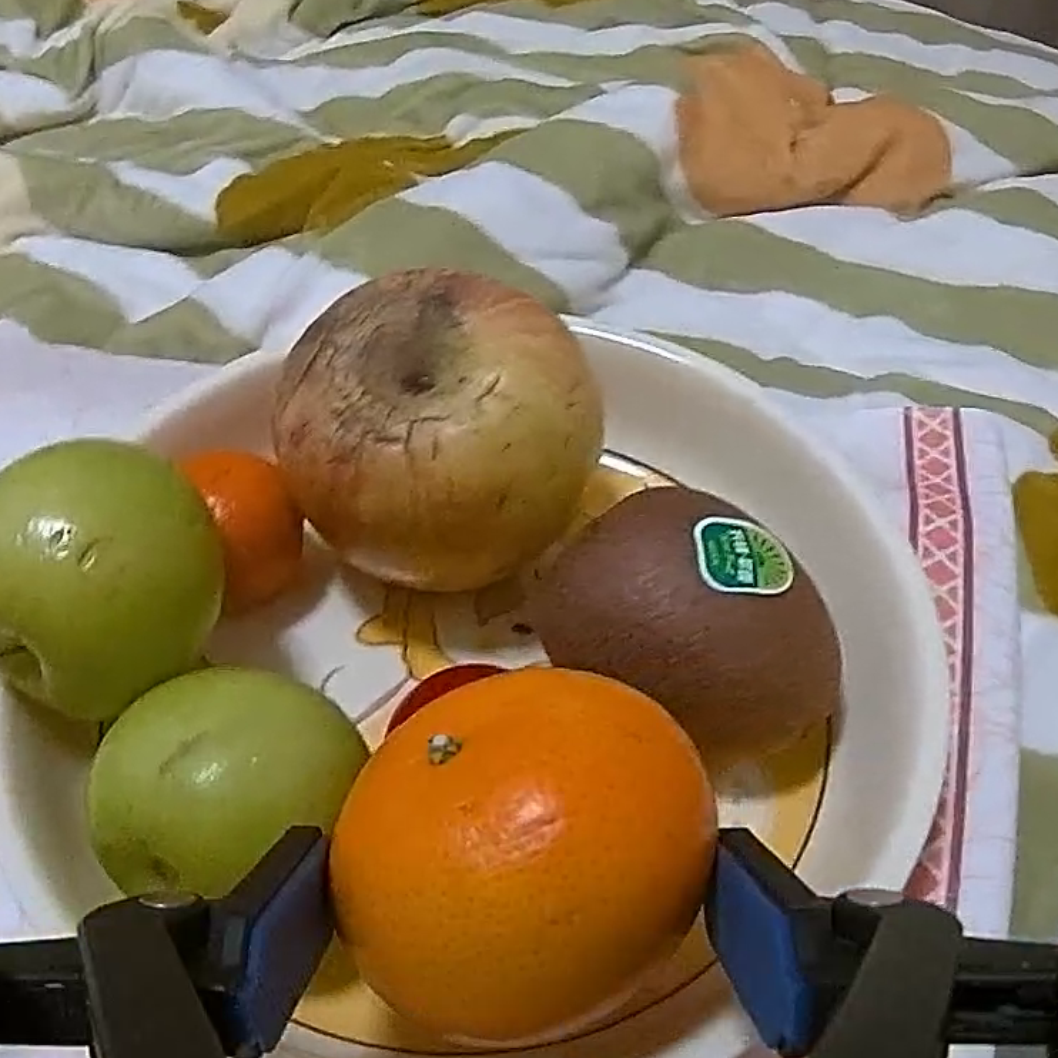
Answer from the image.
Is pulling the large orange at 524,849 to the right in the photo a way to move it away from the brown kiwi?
No.
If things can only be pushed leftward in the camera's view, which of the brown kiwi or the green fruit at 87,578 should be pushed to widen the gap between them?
The green fruit.
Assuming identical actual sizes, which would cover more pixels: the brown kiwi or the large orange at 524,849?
The large orange.
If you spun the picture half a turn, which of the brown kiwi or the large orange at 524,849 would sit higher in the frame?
The large orange.
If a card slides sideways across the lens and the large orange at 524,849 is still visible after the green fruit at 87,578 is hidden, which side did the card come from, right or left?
Left.
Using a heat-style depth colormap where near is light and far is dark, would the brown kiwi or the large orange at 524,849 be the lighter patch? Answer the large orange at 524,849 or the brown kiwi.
The large orange.
